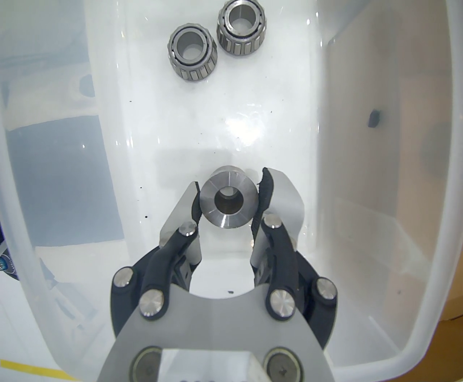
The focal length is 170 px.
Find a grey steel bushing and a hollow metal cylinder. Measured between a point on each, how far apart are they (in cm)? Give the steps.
Grey steel bushing: at (192, 68), depth ~ 12.7 cm
Hollow metal cylinder: at (241, 23), depth ~ 12.8 cm
Offset in the image plane ~ 5.4 cm
Depth offset = 12.8 - 12.7 = 0.1 cm
Total distance = sqrt(offset in the image plane**2 + depth offset**2) = sqrt(5.4**2 + 0.1**2) = 5.4 cm
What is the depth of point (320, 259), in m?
0.17
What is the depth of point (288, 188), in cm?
10.2
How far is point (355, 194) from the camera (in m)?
0.12
